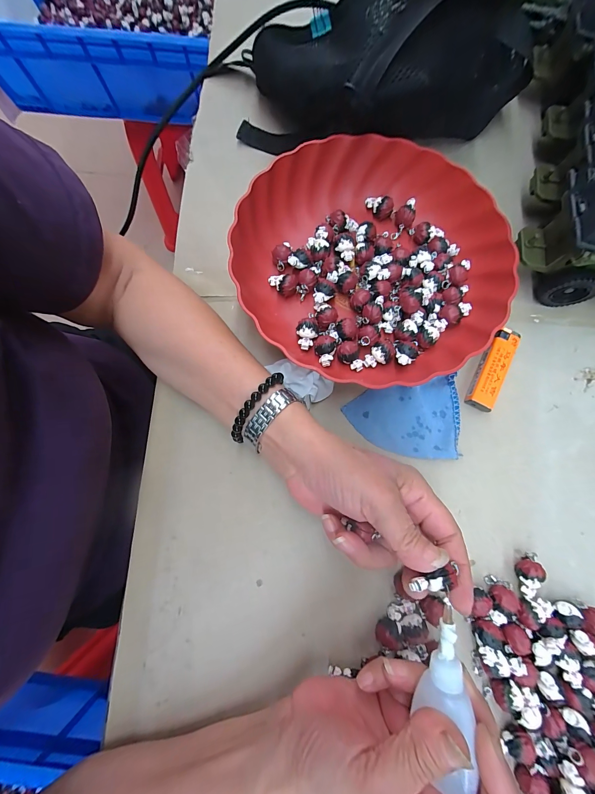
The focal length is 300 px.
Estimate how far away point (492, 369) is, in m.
0.27
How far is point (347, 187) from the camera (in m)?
0.25
